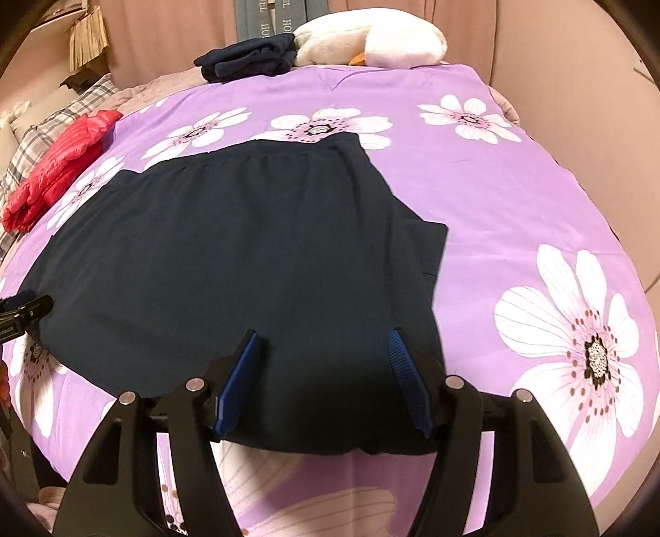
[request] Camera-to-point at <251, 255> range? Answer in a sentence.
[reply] The distance from the camera to the point at <251, 255> comes out to 18.0 cm.
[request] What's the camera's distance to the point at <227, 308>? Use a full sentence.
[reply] Measured from the camera, the point at <227, 308> is 15.5 cm away.
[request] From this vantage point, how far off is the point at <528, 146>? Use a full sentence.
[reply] Looking through the camera, the point at <528, 146> is about 34.8 cm away.
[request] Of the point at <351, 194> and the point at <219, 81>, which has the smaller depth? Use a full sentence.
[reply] Of the point at <219, 81> and the point at <351, 194>, the one nearer the lens is the point at <351, 194>.
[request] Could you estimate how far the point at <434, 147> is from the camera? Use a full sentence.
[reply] The point at <434, 147> appears at a camera distance of 32.7 cm.
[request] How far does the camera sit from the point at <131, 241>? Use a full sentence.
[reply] The point at <131, 241> appears at a camera distance of 20.7 cm.
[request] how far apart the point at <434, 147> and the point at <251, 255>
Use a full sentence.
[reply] Measured in 3D, the distance from the point at <434, 147> to the point at <251, 255> is 31.3 cm.
